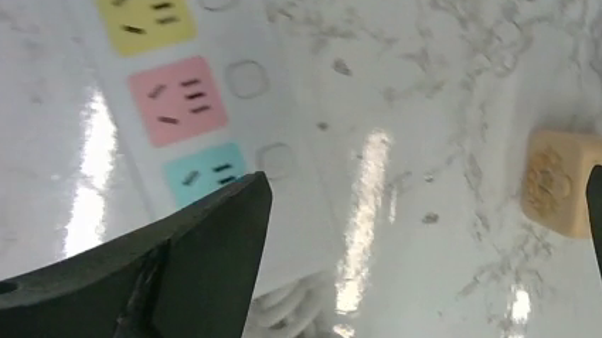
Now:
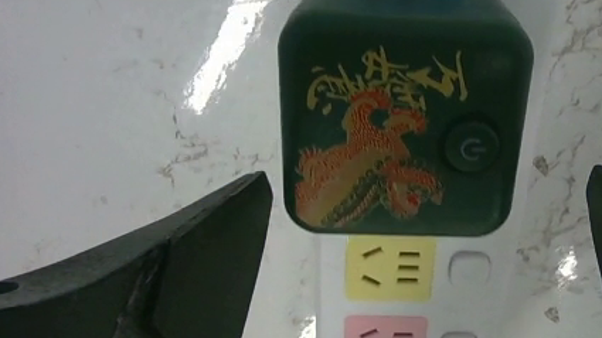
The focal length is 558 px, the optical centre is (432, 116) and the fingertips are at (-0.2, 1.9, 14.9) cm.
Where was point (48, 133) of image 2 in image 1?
out of view
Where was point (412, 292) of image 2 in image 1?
[177, 31]
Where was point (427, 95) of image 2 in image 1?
out of view
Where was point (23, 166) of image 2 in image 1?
out of view
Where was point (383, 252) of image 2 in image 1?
out of view
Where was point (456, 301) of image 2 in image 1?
[225, 30]
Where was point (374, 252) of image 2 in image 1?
out of view
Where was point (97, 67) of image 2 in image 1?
out of view
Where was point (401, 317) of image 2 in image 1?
[179, 62]
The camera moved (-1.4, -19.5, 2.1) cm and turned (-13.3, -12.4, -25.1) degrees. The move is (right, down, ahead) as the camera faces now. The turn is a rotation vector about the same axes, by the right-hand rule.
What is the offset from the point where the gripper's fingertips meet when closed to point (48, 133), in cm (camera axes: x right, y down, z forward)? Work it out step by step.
Same point in image 1: out of view, so can't triangulate
Estimated depth ≈ 21.5 cm
Right of the camera ≈ -15.0 cm
Down from the camera ≈ 0.7 cm
From the fingertips = (right, down, depth) − fingertips = (-15.0, 0.7, 21.5) − (-0.2, 1.9, 14.9) = (-14.8, -1.2, 6.6) cm
Would closing now pinch that exact spot? no
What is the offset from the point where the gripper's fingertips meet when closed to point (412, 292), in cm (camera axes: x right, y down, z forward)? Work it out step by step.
Same point in image 1: (177, 31)
Lens distortion: small
With the camera's turn undone = (177, 31) rotated by (13.3, 12.4, 25.1) degrees = (382, -174)
Shift in y = -174 − 292 = -466 px
Pixels from centre = -174 − 116 = -290 px
Depth = (focal length × move down − pixels from centre × move ahead) ÷ shift = (558 × (-19.5) − (-290) × 2.1) ÷ (-466) = (-10881 − (-609)) ÷ (-466) = -10272 ÷ (-466) = 22.0 cm
Right of the camera = (x − centre x) × depth ÷ focal length = (412 − 432) × 22.0 ÷ 558 = -0.8 cm
Down from the camera = (y − centre y) × depth ÷ focal length = (292 − 116) × 22.0 ÷ 558 = 6.9 cm
From the fingertips = (right, down, depth) − fingertips = (-0.8, 6.9, 22.0) − (-0.2, 1.9, 14.9) = (-0.6, 5.0, 7.1) cm
Would closing now pinch that exact spot? no
